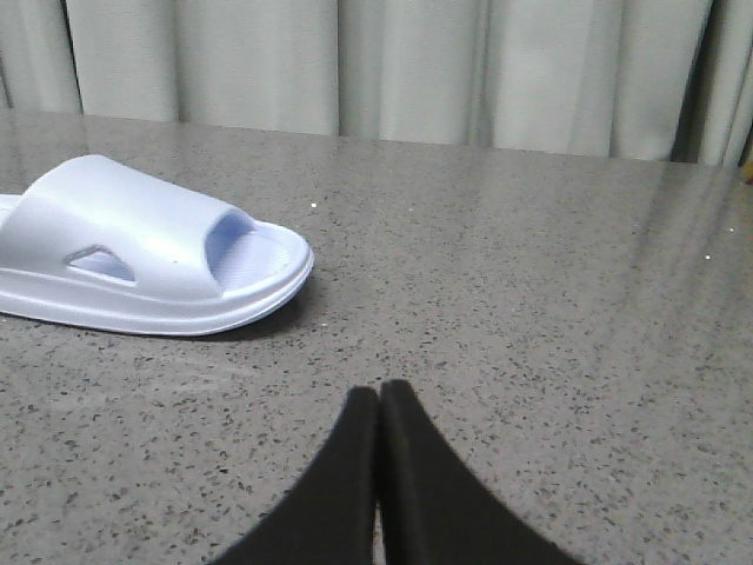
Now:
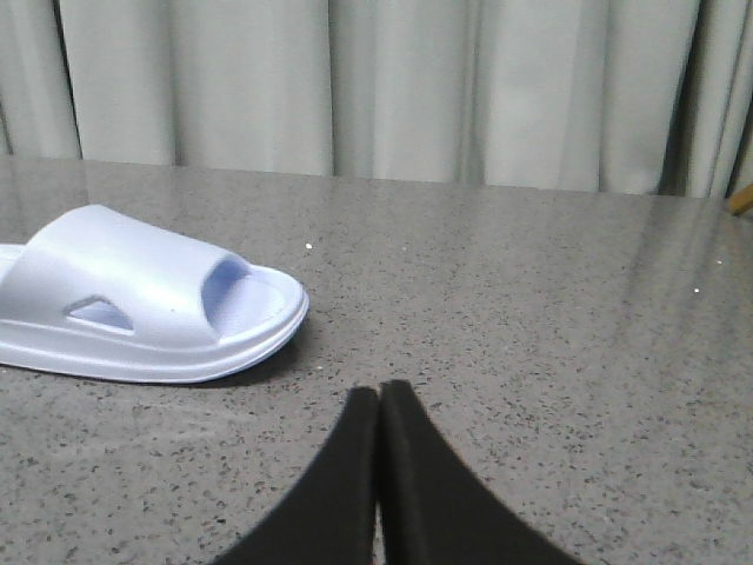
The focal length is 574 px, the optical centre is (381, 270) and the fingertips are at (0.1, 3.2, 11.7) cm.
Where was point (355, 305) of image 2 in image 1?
[361, 264]
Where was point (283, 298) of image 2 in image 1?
[288, 255]
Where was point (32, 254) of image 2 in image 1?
[31, 203]
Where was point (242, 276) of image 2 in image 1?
[247, 231]
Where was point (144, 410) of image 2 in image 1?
[146, 361]
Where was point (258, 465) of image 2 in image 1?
[261, 418]
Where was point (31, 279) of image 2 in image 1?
[30, 228]
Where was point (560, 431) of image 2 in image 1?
[567, 392]
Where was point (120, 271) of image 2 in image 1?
[122, 222]
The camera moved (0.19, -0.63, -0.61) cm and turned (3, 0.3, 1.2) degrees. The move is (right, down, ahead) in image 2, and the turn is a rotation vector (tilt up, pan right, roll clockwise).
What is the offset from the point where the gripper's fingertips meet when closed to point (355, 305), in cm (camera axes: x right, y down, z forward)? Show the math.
In image 1: (361, 264)
Lens distortion: small
With the camera's turn undone = (361, 264) rotated by (-3, -0.3, -1.2) degrees = (358, 295)
Shift in y = 295 - 305 = -10 px
Pixels from centre = 295 - 270 = 25 px
Depth = (focal length * move down - pixels from centre * move ahead) / shift = (574 * (-0.63) - 25 * (-0.61)) / (-10) = (-361.62 - (-15.25)) / (-10) = -346.37 / (-10) = 34.6 cm
Right of the camera = (x - centre x) * depth / focal length = (355 - 381) * 34.6 / 574 = -1.6 cm
Down from the camera = (y - centre y) * depth / focal length = (305 - 270) * 34.6 / 574 = 2.1 cm
Offset = (right, down, depth) - fingertips = (-1.6, 2.1, 34.6) - (0.1, 3.2, 11.7) = (-1.7, -1.1, 22.9) cm
Between the fingers? no
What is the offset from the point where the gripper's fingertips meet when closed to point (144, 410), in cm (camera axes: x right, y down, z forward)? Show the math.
In image 1: (146, 361)
Lens distortion: small, but the shift is too small to rely on once the turn is undone
Estimated depth ~ 25.4 cm
Right of the camera = (x - centre x) * depth / focal length = (144 - 381) * 25.4 / 574 = -10.5 cm
Down from the camera = (y - centre y) * depth / focal length = (410 - 270) * 25.4 / 574 = 6.2 cm
Offset = (right, down, depth) - fingertips = (-10.5, 6.2, 25.4) - (0.1, 3.2, 11.7) = (-10.6, 3.0, 13.7) cm
Between the fingers? no
